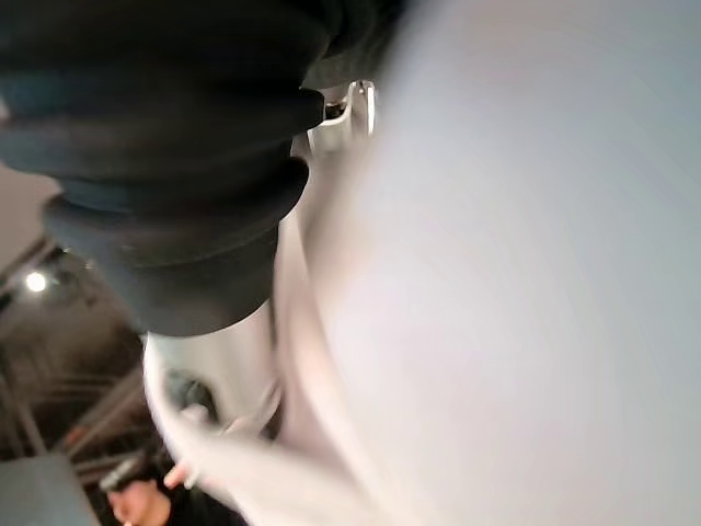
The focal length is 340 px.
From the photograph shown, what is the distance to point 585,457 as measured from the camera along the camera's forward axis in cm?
12.1

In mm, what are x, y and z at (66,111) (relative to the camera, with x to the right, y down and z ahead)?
(-69, -44, 89)

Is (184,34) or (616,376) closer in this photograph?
(184,34)

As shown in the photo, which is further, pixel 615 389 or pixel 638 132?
pixel 615 389

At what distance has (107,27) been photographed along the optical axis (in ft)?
0.258

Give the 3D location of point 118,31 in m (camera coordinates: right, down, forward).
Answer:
(-0.050, -0.058, 0.080)

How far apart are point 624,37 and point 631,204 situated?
0.042 metres

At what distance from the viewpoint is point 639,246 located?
115mm

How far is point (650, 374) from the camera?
4.44 inches

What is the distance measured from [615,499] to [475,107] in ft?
0.460

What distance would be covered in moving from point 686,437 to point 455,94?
5.09 inches

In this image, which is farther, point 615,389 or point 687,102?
point 615,389

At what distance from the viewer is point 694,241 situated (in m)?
0.108

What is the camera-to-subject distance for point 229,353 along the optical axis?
0.462 feet

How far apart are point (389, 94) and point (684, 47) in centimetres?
7.9

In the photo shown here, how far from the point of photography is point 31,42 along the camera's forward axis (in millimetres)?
77

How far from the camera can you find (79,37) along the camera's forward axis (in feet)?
0.257

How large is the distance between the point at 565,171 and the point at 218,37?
11.4 centimetres

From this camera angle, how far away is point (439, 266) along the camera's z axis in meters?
0.132

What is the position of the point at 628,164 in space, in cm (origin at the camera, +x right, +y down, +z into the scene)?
(6.8, -2.6, 7.9)

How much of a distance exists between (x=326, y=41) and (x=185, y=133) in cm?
4.4
